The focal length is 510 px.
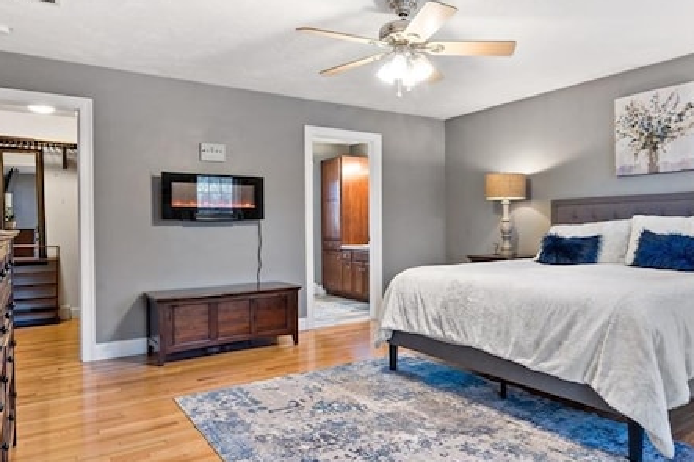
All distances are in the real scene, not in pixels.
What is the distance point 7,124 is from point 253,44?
3.99m

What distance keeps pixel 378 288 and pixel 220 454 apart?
11.9ft

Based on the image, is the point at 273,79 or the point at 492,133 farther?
the point at 492,133

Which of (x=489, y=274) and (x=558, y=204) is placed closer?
(x=489, y=274)

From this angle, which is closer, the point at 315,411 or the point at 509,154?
the point at 315,411

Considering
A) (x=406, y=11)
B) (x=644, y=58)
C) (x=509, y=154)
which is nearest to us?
(x=406, y=11)

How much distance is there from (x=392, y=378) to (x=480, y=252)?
9.40 ft

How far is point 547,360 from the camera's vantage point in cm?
260

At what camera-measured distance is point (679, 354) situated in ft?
7.32

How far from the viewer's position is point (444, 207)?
6606mm

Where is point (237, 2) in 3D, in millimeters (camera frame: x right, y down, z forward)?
(-656, -1399, 3194)

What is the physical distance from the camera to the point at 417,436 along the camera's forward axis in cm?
268

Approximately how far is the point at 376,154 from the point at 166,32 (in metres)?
2.85

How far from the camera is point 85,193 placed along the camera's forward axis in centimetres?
454

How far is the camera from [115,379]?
402 centimetres

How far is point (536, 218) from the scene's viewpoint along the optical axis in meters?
5.38

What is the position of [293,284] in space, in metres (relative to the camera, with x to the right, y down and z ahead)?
(-0.53, 0.55, 5.39)

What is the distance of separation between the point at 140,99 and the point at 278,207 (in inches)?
62.6

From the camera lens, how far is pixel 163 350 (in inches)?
170

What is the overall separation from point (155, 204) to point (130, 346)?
1.28 metres

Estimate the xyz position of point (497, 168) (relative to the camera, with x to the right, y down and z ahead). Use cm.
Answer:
(179, -74, 583)

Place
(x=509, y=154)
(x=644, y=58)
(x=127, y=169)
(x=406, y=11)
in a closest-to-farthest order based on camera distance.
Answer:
1. (x=406, y=11)
2. (x=644, y=58)
3. (x=127, y=169)
4. (x=509, y=154)

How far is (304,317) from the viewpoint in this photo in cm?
553
